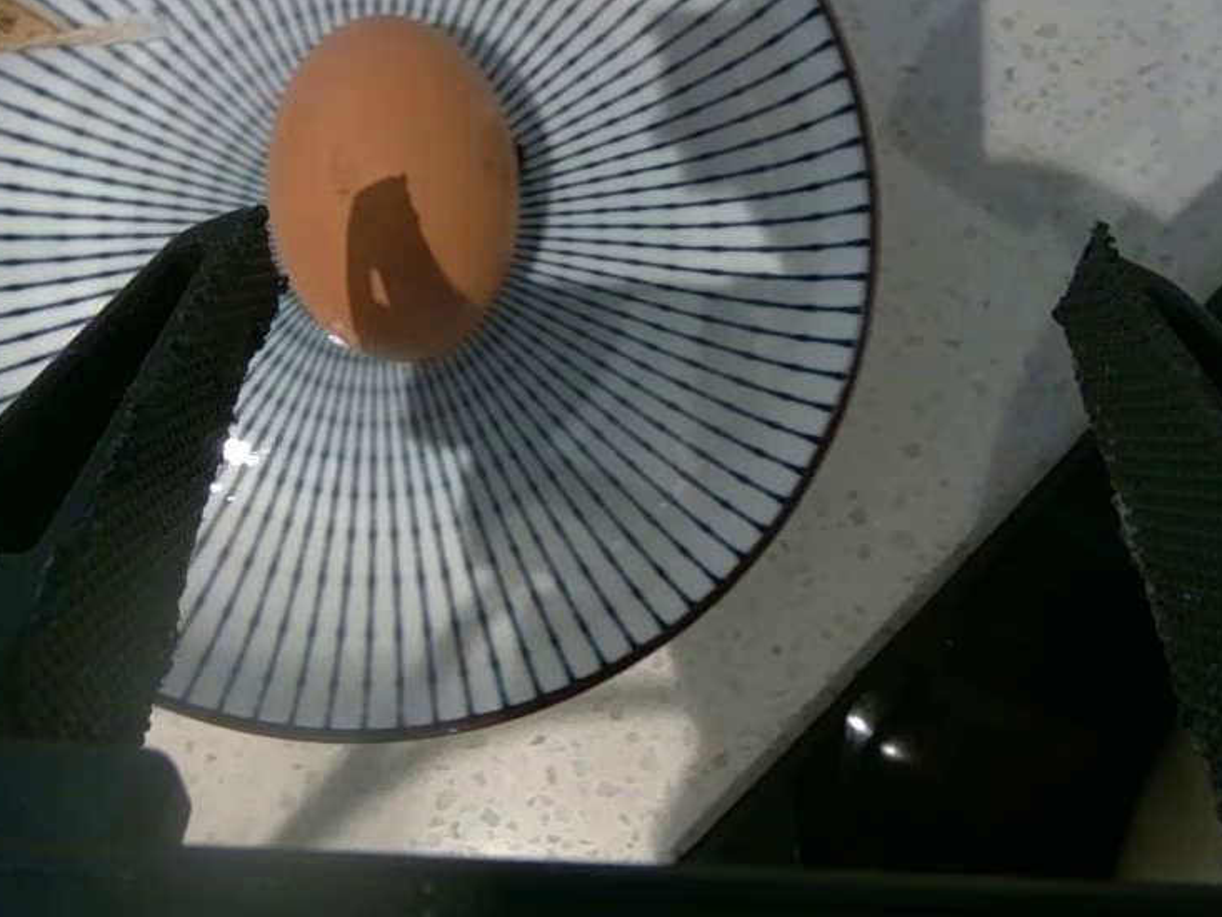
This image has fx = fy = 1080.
### Camera-frame coordinates of the egg (x right, y down, z forward), in centimeters?
[-2.7, -2.6, 16.2]

